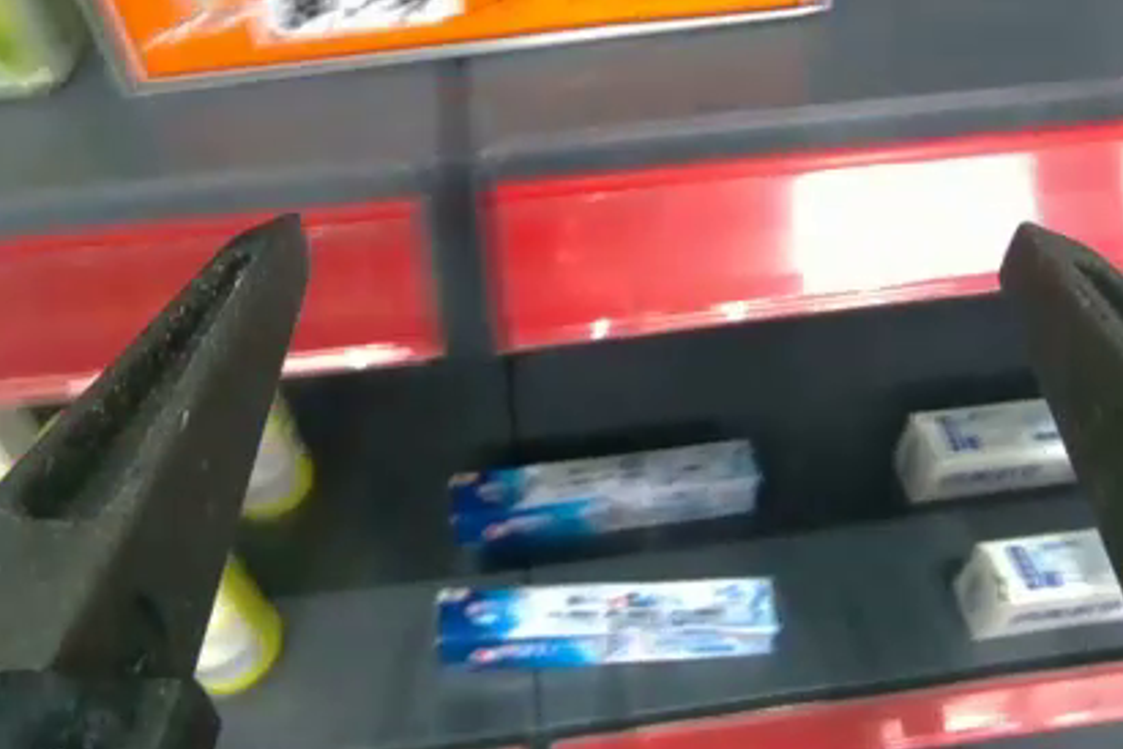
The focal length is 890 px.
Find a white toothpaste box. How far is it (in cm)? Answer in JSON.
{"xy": [1036, 586], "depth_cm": 51.9}
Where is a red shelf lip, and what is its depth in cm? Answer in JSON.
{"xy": [654, 250], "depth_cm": 22.3}
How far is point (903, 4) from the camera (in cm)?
25.7
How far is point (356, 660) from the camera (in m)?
0.559
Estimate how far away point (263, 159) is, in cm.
21.2
